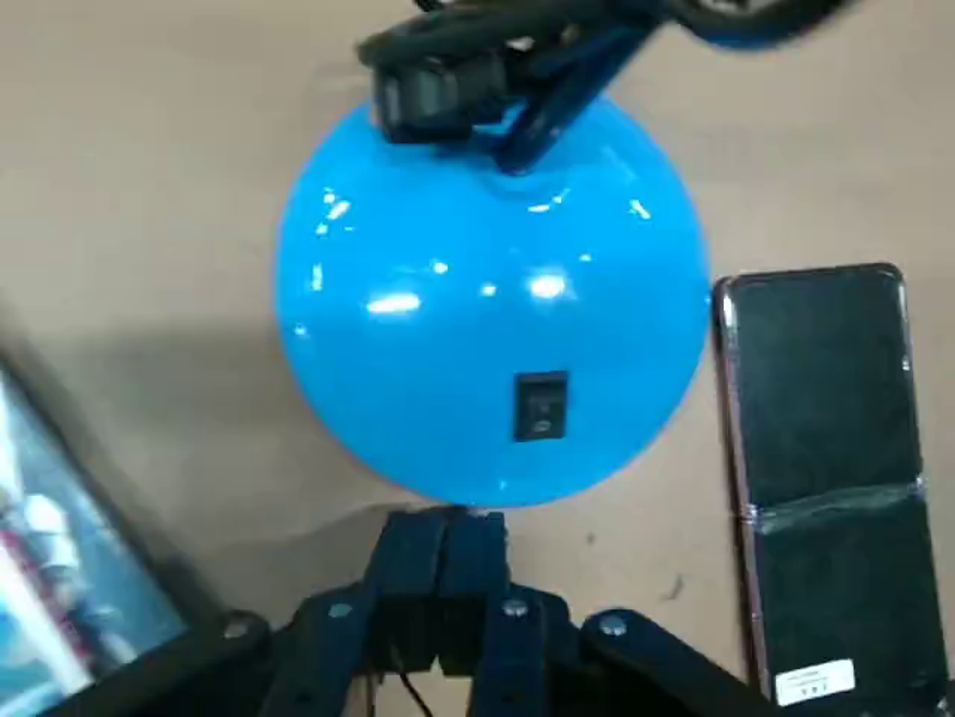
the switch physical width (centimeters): 1.4
